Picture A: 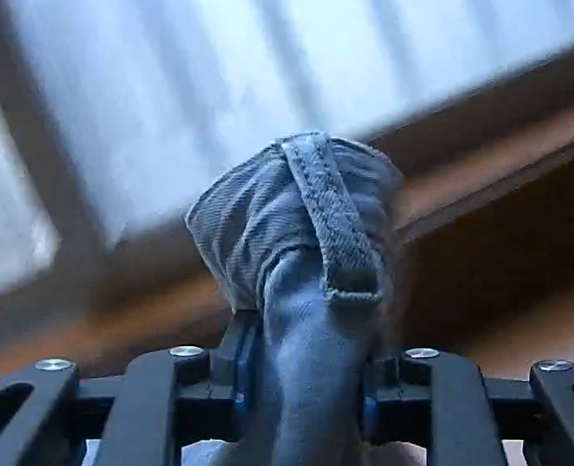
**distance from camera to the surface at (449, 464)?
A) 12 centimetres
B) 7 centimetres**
B

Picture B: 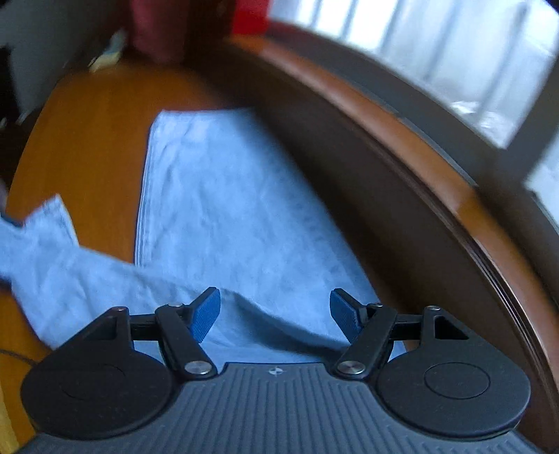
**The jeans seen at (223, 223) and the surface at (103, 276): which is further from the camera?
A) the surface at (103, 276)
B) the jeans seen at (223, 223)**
B

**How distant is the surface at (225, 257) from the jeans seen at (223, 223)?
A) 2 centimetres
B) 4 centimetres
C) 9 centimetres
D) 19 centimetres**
B

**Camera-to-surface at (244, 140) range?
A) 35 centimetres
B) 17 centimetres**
A

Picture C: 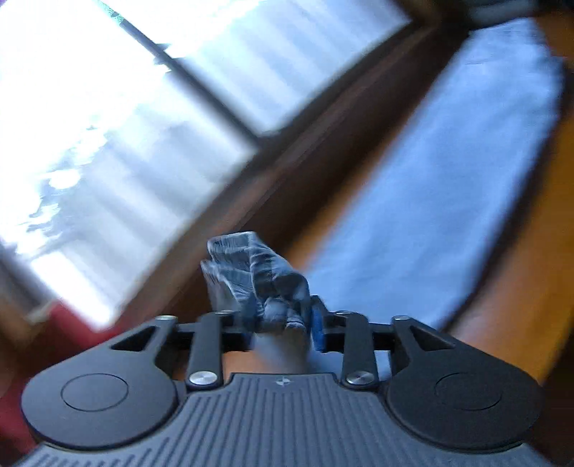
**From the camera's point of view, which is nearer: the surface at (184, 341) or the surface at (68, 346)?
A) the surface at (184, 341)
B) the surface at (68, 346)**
A

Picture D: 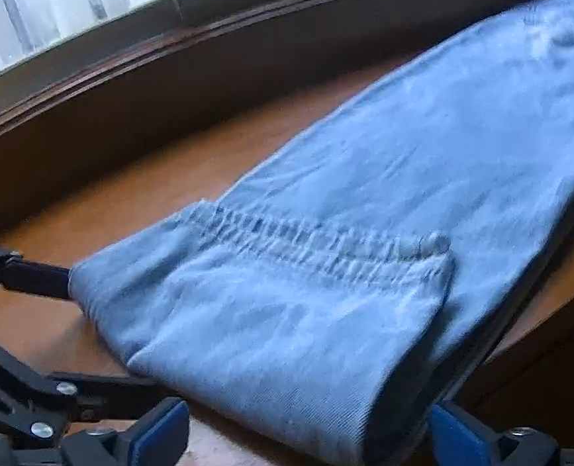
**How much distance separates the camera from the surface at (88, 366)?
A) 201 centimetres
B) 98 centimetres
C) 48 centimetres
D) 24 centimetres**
D

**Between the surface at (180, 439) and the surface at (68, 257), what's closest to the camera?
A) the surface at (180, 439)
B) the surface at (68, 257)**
A

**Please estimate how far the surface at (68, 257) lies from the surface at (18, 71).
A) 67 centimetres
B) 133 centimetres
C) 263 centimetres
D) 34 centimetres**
D

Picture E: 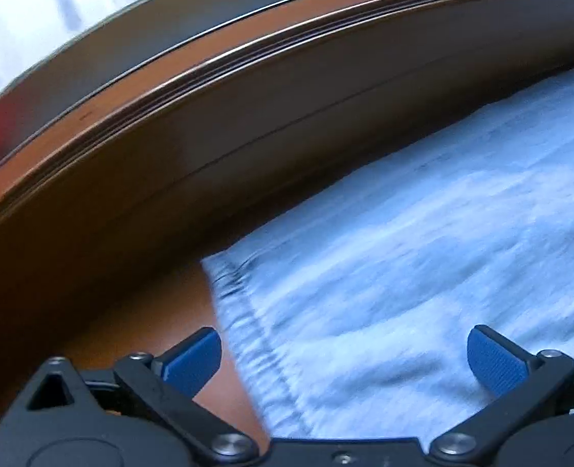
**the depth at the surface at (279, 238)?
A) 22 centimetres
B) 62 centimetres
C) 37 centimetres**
A

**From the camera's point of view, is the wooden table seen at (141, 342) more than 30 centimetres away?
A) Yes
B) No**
B

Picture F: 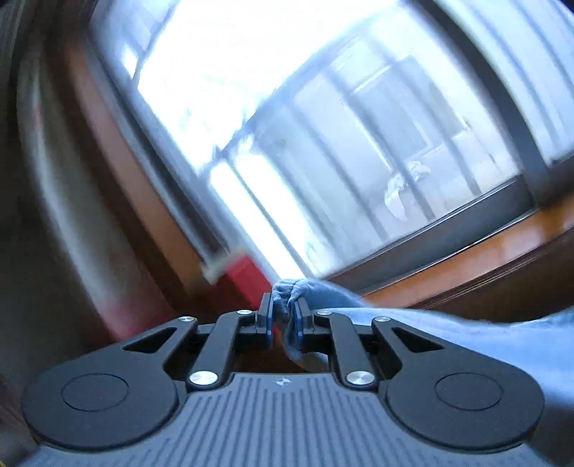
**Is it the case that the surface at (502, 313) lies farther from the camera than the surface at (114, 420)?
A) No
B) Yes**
B

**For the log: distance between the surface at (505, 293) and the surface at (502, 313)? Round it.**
3 centimetres

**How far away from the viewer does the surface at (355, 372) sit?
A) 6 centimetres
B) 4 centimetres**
A

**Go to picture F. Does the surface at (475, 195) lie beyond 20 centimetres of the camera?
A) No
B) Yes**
B

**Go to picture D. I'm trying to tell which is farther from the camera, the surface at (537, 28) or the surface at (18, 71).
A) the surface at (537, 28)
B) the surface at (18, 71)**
B

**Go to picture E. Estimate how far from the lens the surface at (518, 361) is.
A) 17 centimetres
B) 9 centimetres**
B

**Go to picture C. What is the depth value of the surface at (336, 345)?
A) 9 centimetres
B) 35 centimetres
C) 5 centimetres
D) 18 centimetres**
A

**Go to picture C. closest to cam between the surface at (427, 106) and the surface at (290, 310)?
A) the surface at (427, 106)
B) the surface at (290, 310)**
B

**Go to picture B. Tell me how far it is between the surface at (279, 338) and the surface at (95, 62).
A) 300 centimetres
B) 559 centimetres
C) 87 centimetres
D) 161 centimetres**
C

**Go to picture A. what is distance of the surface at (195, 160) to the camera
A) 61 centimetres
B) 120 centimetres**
A

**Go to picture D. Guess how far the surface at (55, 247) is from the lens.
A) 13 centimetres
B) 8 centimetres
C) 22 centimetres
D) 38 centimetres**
D

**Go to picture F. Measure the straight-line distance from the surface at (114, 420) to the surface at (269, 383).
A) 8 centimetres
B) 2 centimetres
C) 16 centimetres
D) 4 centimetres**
D

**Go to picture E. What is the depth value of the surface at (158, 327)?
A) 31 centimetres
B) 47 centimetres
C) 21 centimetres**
C

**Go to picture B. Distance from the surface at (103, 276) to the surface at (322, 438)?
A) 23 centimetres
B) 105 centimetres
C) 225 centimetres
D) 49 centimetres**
A

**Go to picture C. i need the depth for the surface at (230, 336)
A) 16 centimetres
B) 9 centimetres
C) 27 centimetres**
B

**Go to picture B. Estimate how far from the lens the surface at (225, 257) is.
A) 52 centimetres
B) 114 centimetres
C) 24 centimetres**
C

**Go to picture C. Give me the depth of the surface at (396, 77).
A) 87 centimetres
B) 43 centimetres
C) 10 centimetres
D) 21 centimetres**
B

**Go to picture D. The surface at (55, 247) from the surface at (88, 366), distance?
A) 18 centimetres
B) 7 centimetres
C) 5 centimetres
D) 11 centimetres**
A

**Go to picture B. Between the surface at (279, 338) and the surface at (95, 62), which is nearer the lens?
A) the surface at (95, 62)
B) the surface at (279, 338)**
B

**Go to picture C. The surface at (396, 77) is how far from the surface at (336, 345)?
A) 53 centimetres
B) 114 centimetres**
A

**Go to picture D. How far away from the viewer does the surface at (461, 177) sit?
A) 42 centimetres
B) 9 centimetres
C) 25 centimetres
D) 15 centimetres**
C

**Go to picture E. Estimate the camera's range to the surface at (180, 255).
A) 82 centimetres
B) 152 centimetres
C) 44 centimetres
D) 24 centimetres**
D

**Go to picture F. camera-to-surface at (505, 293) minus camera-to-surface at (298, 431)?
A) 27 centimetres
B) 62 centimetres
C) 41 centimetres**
A

